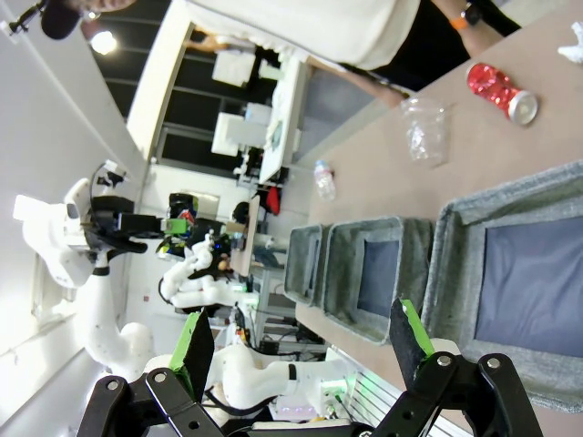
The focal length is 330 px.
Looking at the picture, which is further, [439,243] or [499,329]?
[439,243]

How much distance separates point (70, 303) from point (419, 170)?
3564 mm

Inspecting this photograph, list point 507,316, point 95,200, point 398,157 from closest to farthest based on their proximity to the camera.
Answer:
1. point 507,316
2. point 95,200
3. point 398,157

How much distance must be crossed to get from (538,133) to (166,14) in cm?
757.3

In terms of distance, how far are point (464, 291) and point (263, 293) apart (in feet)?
6.942

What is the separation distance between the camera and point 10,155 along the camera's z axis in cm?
165.8

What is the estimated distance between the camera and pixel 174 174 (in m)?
5.588

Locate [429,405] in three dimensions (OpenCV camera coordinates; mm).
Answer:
(38, 48, 75)

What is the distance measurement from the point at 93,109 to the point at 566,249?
377.3 cm

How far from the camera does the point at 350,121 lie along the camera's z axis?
3.271 metres

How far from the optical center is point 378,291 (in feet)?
2.223

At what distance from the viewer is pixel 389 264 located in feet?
2.151

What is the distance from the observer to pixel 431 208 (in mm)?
559

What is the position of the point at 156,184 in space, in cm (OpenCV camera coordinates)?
(-234.5, -73.6, 549.7)

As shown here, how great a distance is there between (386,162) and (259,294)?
189.7cm

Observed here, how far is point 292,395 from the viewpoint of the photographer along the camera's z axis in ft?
3.143

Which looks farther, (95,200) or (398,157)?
(398,157)

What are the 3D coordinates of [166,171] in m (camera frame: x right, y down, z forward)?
(-2.184, -0.966, 5.558)

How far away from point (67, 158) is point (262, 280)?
2.153 m

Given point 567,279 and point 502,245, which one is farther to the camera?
point 502,245

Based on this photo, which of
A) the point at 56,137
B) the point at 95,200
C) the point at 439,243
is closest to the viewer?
the point at 439,243

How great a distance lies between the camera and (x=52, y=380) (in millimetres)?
2328

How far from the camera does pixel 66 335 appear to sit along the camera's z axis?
8.885 ft
